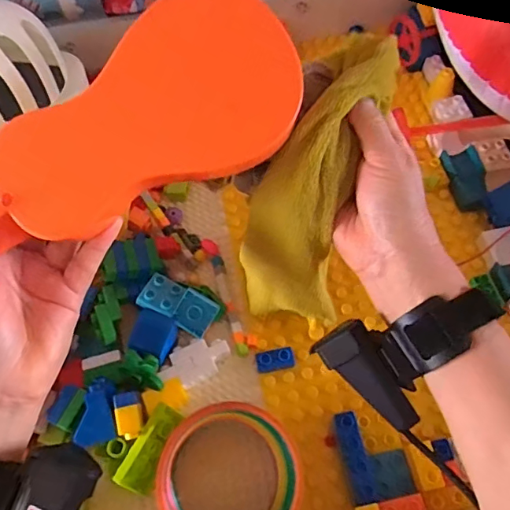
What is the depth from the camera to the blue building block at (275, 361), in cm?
41.2
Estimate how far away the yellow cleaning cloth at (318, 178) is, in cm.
34.8
